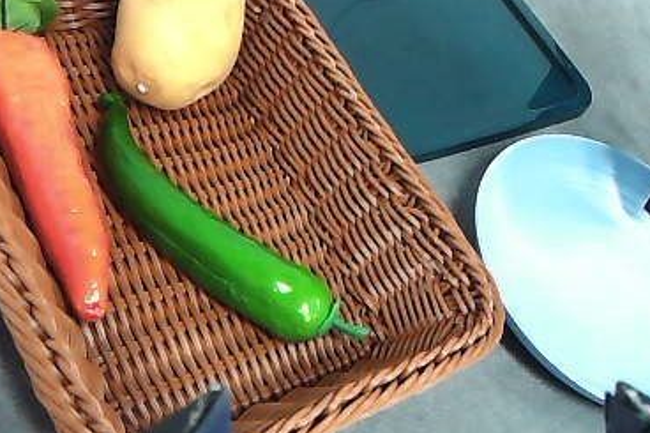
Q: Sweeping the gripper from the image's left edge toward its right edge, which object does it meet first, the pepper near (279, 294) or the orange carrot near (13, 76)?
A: The orange carrot.
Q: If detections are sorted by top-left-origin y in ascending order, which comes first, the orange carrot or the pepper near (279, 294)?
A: The orange carrot.
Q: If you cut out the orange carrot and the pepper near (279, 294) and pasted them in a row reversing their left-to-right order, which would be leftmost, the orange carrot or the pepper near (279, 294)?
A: The pepper.
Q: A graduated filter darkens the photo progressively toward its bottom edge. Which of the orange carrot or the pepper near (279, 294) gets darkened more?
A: The pepper.
